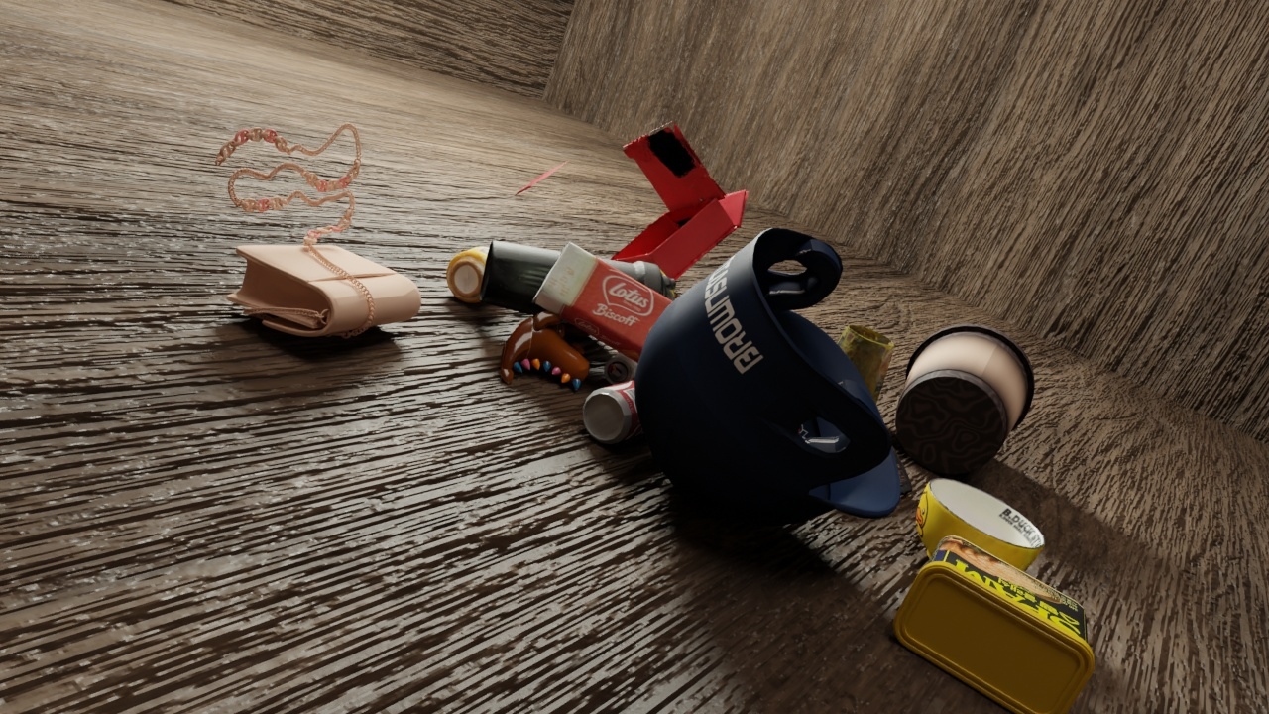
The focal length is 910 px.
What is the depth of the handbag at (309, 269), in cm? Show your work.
Opposite edges: (344, 124), (344, 337)
Physical span across the view ≈ 19.3 cm
Span in the image = 337 - 124 = 213 px
Distance from the camera = focal length · physical span / span in the image = 910 · 19.3 / 213 = 82.5 cm
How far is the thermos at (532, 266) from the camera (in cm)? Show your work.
Opposite edges: (483, 269), (673, 298)
Physical span across the view ≈ 21.8 cm
Span in the image = √((673 - 483)² + (298 - 269)²) = 192 px
Distance from the camera = focal length · physical span / span in the image = 910 · 21.8 / 192 = 103.3 cm
